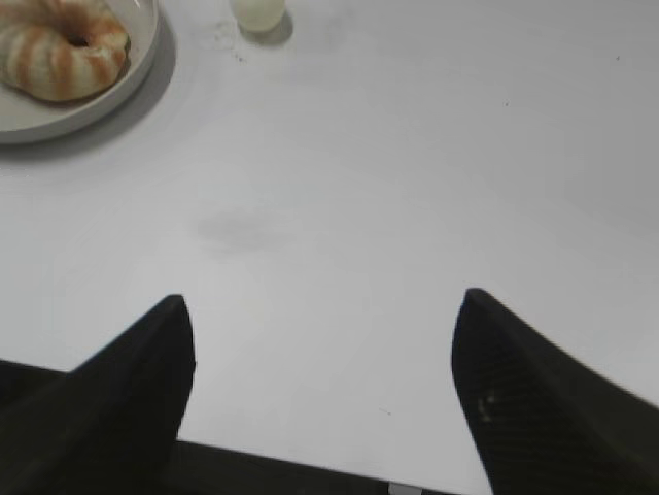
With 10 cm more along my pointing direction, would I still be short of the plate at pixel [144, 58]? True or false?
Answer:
True.
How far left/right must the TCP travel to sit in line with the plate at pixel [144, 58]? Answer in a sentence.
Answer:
The lateral move that lines the hand up with the plate at pixel [144, 58] is 13.4 cm left.
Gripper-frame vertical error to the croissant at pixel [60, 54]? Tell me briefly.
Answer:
Move 3.6 cm up.
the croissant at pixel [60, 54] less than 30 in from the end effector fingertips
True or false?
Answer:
True.
